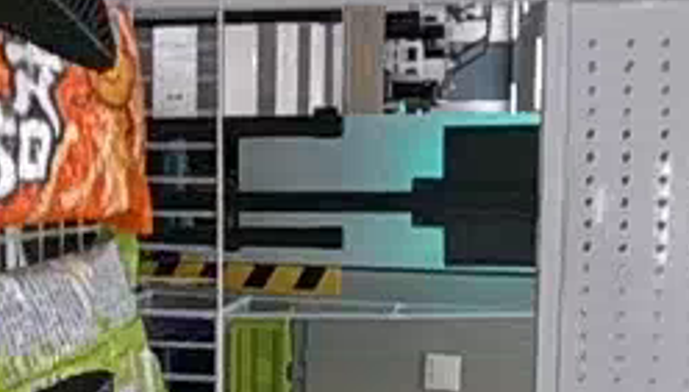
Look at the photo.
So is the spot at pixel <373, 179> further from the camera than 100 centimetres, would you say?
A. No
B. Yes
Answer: B
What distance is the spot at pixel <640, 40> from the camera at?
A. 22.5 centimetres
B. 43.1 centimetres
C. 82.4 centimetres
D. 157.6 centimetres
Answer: B
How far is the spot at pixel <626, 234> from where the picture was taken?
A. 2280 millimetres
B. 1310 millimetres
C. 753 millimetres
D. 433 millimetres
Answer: D
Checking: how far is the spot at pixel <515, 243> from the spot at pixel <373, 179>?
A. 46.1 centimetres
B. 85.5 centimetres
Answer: B
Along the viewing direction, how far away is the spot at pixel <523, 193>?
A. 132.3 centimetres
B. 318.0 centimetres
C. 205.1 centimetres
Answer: A
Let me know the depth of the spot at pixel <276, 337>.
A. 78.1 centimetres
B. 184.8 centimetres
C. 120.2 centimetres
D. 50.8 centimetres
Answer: B
